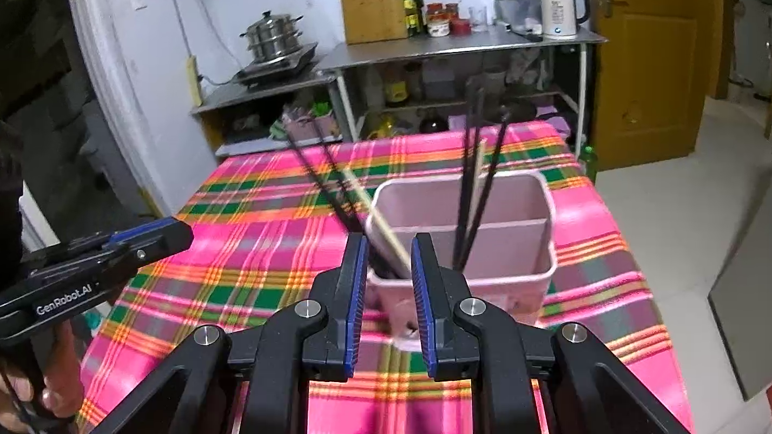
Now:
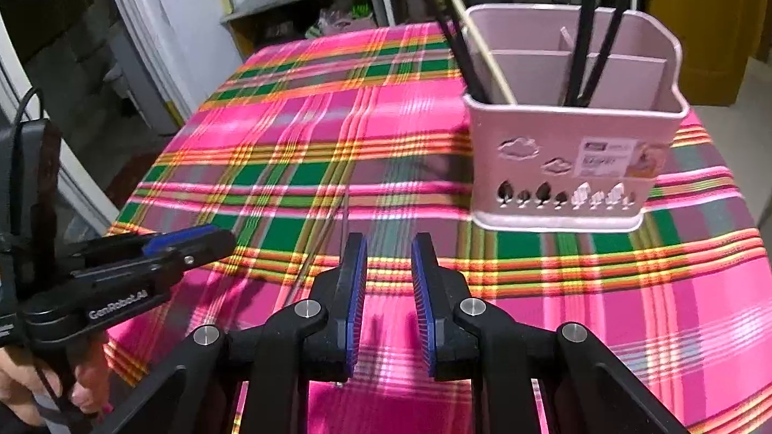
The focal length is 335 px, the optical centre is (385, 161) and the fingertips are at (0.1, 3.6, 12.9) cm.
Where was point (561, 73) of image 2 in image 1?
[450, 242]
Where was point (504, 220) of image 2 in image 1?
[415, 344]
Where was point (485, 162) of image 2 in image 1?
[391, 311]
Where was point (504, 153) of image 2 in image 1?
[403, 306]
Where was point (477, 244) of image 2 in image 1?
[395, 361]
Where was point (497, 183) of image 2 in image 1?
[403, 322]
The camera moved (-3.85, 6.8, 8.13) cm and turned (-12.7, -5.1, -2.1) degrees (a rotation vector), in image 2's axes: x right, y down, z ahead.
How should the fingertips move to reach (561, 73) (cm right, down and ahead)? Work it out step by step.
Match in image 1: (450, 242)
Lens distortion: too large to triangulate
Depth by eye ≈ 19.5 cm
Right of the camera ≈ 11.7 cm
Down from the camera ≈ -5.9 cm
From the fingertips = (right, down, depth) − fingertips = (11.7, -5.9, 19.5) − (0.1, 3.6, 12.9) = (11.6, -9.5, 6.6) cm
Would the fingertips close on that exact spot? no
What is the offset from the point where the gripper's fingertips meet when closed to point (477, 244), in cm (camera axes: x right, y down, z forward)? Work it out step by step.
Match in image 1: (395, 361)
Lens distortion: too large to triangulate
Depth by eye ≈ 23.8 cm
Right of the camera ≈ 6.9 cm
Down from the camera ≈ 6.2 cm
From the fingertips = (right, down, depth) − fingertips = (6.9, 6.2, 23.8) − (0.1, 3.6, 12.9) = (6.8, 2.6, 10.9) cm
Would the fingertips close on that exact spot? no
